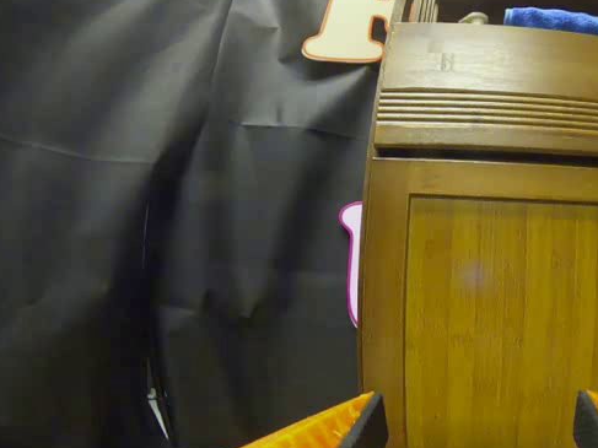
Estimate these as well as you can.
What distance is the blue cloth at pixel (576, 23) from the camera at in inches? Its depth is about 10.9 inches.
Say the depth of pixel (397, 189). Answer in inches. 11.3 inches from the camera.
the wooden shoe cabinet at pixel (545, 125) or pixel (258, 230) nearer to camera The wooden shoe cabinet at pixel (545, 125) is in front.
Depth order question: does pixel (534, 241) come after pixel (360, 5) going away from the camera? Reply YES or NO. NO
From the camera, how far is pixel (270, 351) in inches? Roughly 26.9 inches from the viewpoint.
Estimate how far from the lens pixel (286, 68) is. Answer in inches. The camera is 29.0 inches from pixel (286, 68).
